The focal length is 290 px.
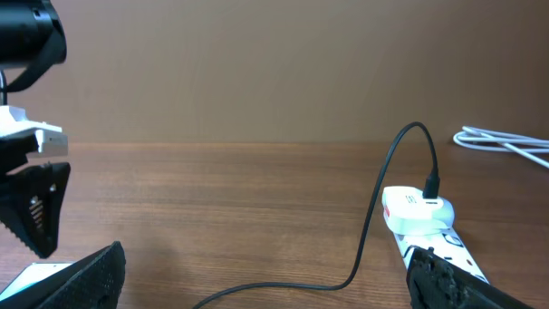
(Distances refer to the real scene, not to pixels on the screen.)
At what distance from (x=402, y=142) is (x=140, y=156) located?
551 millimetres

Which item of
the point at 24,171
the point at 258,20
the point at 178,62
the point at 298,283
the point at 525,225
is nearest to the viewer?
the point at 24,171

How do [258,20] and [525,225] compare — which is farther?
[258,20]

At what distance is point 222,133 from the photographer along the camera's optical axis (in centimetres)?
64.9

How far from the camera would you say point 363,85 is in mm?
585

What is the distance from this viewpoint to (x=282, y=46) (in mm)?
561

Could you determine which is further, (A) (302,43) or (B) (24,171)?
(A) (302,43)

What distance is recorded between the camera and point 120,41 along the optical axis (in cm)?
57.3

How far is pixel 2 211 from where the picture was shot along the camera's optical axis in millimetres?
206

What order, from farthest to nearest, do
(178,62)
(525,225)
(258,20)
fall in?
(178,62) → (258,20) → (525,225)

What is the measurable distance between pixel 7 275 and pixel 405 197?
0.468 metres

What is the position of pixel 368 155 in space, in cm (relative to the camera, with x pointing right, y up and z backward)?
(18.2, -0.2, -57.8)

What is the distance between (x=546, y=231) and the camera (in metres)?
0.373

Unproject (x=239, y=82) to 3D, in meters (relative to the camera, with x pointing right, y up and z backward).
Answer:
(-0.071, 0.146, -0.596)

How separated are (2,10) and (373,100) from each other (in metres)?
0.557

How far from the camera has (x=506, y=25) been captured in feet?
1.721

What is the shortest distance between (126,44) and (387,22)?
1.647ft

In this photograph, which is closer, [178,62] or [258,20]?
[258,20]

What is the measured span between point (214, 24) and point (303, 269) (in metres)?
0.459

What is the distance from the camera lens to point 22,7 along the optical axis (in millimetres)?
224

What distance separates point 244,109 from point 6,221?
1.491ft

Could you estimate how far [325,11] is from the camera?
53.0cm

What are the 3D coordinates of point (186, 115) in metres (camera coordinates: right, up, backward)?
(-0.193, 0.085, -0.635)
